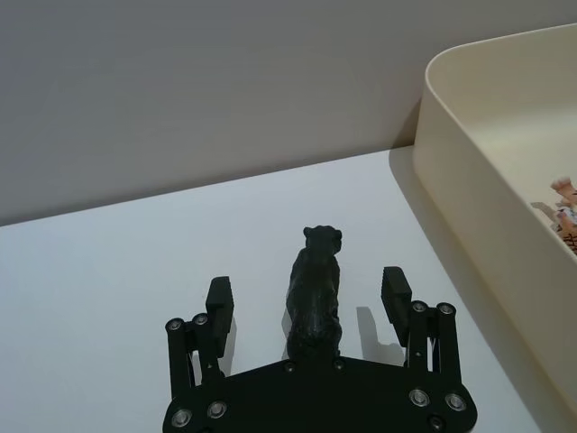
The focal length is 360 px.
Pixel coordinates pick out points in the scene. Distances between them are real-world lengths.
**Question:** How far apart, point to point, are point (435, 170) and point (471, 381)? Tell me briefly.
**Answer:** approx 135 millimetres

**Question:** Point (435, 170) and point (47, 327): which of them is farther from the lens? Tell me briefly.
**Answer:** My answer is point (435, 170).

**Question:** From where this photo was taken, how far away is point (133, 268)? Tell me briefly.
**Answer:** Around 241 millimetres.

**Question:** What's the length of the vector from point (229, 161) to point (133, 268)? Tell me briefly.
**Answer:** It's about 107 millimetres.

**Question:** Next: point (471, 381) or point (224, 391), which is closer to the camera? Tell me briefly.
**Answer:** It looks like point (224, 391) is nearer.

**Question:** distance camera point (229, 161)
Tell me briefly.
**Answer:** It's about 281 millimetres away.

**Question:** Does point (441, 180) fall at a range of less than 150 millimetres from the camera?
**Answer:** No.

